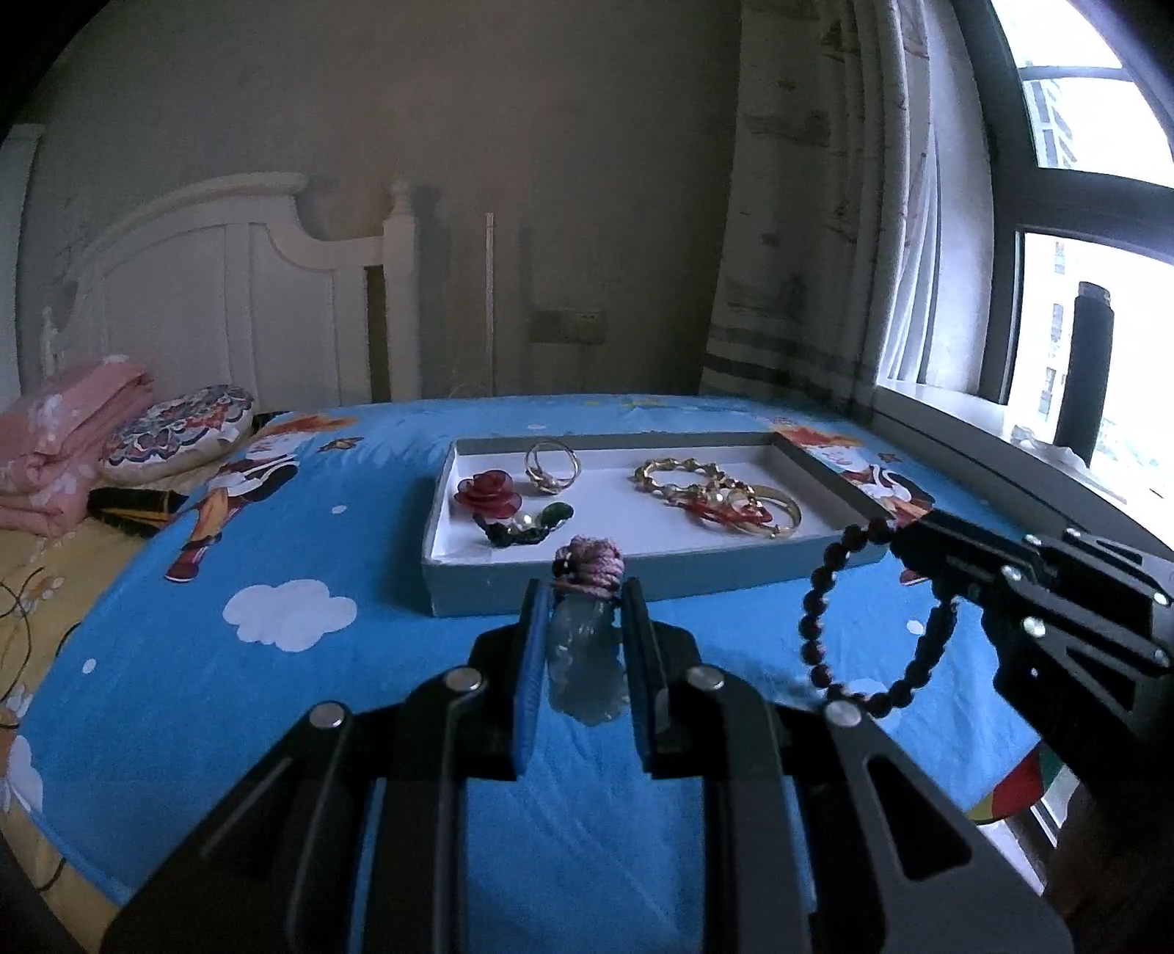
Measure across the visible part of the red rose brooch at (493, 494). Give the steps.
Real size ≈ 4.4 cm
Opposite edges: (455, 494), (519, 494)
Size in the image = 519 − 455 = 64 px
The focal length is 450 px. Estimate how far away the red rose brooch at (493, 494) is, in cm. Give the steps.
Depth = focal length × real size ÷ size in the image = 450 × 4.4 ÷ 64 = 30.9 cm
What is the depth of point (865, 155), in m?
0.439
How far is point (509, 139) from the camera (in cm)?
80.9
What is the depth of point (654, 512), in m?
0.319
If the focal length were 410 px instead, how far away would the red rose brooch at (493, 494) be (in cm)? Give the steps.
Depth = focal length × real size ÷ size in the image = 410 × 4.4 ÷ 64 = 28.2 cm
